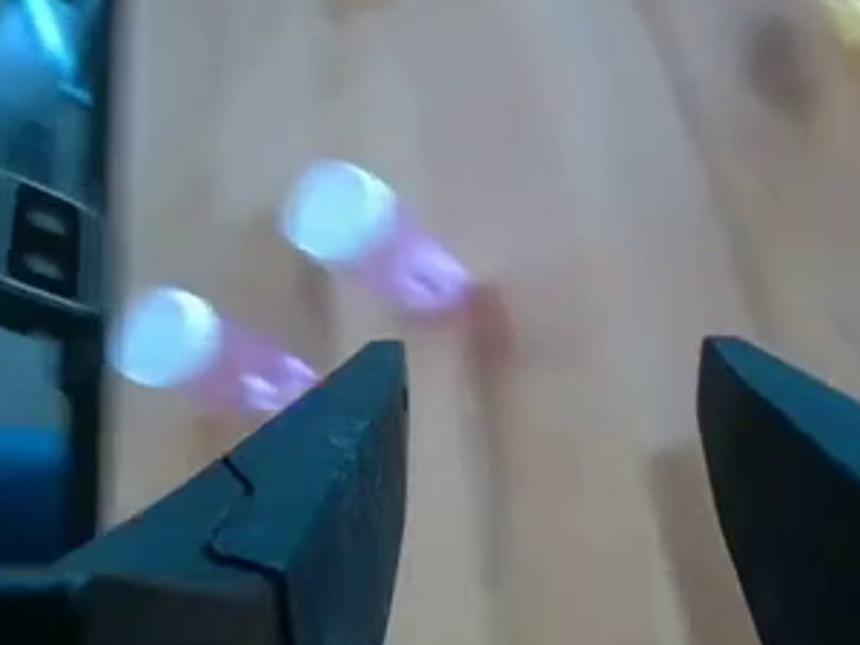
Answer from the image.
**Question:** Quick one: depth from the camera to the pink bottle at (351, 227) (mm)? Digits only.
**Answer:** 236

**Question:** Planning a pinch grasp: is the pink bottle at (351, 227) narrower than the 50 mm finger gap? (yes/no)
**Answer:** yes

